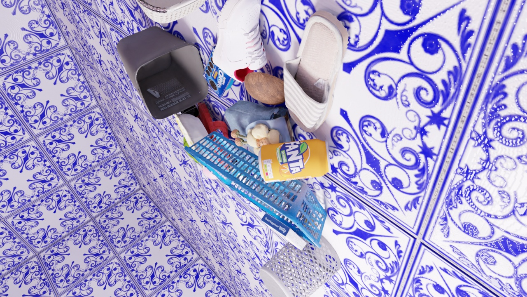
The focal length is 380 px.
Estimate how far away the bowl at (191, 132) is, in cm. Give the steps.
Edge pixels: (180, 113), (190, 146)
True span ≈ 10.6 cm
Apparent span = √((190 − 180)² + (146 − 113)²) = 34 px
Depth = focal length × true span / apparent span = 380 × 10.6 / 34 = 118.5 cm
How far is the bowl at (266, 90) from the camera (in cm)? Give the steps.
Edge pixels: (244, 83), (284, 94)
True span ≈ 8.9 cm
Apparent span = √((284 − 244)² + (94 − 83)²) = 41 px
Depth = focal length × true span / apparent span = 380 × 8.9 / 41 = 82.5 cm
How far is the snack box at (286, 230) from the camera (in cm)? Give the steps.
Edge pixels: (264, 214), (304, 247)
True span ≈ 13.5 cm
Apparent span = √((304 − 264)² + (247 − 214)²) = 52 px
Depth = focal length × true span / apparent span = 380 × 13.5 / 52 = 98.7 cm
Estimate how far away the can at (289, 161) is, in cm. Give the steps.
Edge pixels: (258, 165), (328, 156)
True span ≈ 14.5 cm
Apparent span = √((328 − 258)² + (165 − 156)²) = 71 px
Depth = focal length × true span / apparent span = 380 × 14.5 / 71 = 77.6 cm
